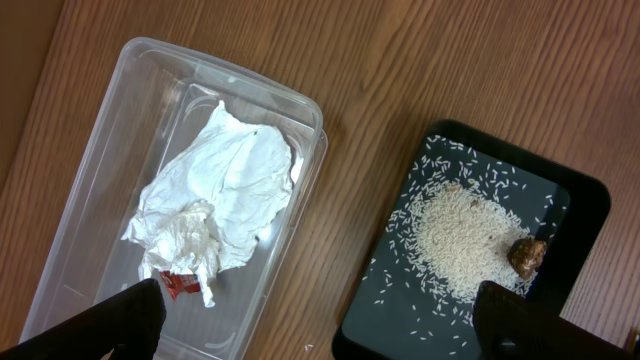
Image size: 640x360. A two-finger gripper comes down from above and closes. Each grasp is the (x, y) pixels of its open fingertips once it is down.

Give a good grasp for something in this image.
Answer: [[513, 283], [526, 225]]

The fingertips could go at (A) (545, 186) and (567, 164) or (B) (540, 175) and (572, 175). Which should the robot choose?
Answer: A

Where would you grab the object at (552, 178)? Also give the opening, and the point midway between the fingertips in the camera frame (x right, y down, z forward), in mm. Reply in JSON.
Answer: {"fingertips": [[521, 191], [539, 139]], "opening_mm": 58, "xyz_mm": [225, -14, 340]}

